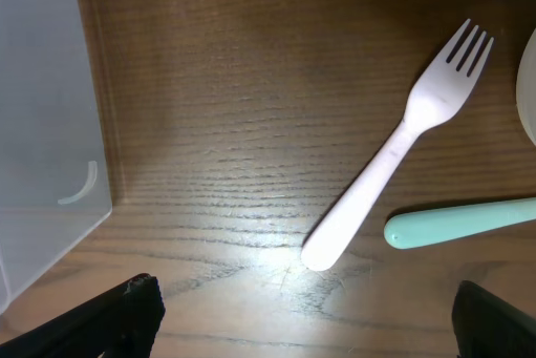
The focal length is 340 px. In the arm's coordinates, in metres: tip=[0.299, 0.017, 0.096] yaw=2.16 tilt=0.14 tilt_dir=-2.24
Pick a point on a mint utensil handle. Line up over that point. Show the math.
Mint utensil handle: at (417, 229)
Going straight down, the gripper lands at: (311, 186)
Offset right in the picture ≈ 0.062 m
Offset up in the picture ≈ -0.024 m
Picture right, in the arm's axes = (cos(yaw), sin(yaw)) = (cos(2.16), sin(2.16)) = (-0.556, 0.831)
Picture up, in the arm's axes = (-sin(yaw), cos(yaw)) = (-0.831, -0.556)
Move = offset right × picture right + offset up × picture up = 0.062 × (-0.556, 0.831) + (-0.024) × (-0.831, -0.556) = (-0.015, 0.065) m
Goal = tip + move = (0.299, 0.017) + (-0.015, 0.065) = (0.284, 0.082) m
Length of the move = √((-0.015)² + 0.065²) = 0.067 m
Lined up before the move (within 0.02 m)? 0.067 ≥ 0.02, so no
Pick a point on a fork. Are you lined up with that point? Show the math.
Fork: at (442, 89)
Going straight down, the gripper lands at: (311, 186)
Offset right in the picture ≈ 0.063 m
Offset up in the picture ≈ 0.055 m
Picture right, in the arm's axes = (cos(yaw), sin(yaw)) = (cos(2.16), sin(2.16)) = (-0.556, 0.831)
Picture up, in the arm's axes = (-sin(yaw), cos(yaw)) = (-0.831, -0.556)
Move = offset right × picture right + offset up × picture up = 0.063 × (-0.556, 0.831) + 0.055 × (-0.831, -0.556) = (-0.081, 0.022) m
Goal = tip + move = (0.299, 0.017) + (-0.081, 0.022) = (0.218, 0.039) m
Length of the move = √((-0.081)² + 0.022²) = 0.084 m
Lined up (within 0.02 m)? 0.084 ≥ 0.02, so no
